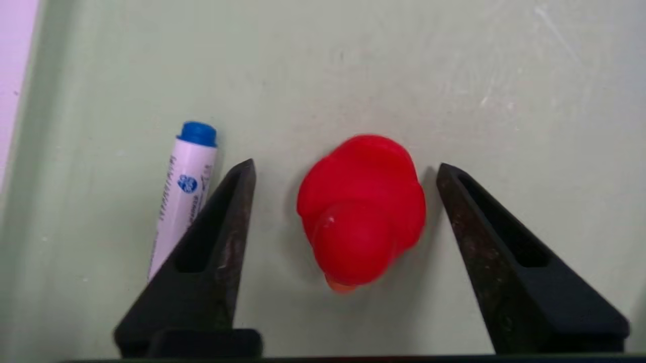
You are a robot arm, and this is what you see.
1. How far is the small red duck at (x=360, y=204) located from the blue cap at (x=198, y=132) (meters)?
0.067 metres.
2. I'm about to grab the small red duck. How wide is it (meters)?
0.043 metres.
